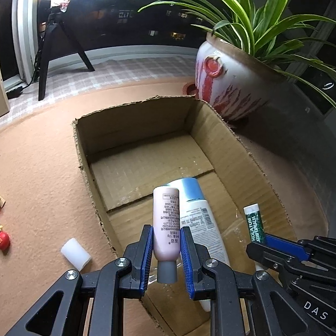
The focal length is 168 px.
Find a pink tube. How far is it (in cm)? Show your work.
Pixel: (165, 218)
Opposite edges: (153, 235), (179, 234)
Apparent size = sqrt((179 - 153)**2 + (235 - 234)**2) = 26 px
Actual size ~ 1.8 cm
Distance = focal length * actual size / apparent size = 168 * 1.8 / 26 = 11.6 cm
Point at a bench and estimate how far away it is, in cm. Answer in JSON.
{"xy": [37, 177], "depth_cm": 17.0}
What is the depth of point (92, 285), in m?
0.065
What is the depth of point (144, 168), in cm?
20.4
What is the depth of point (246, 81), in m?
0.183
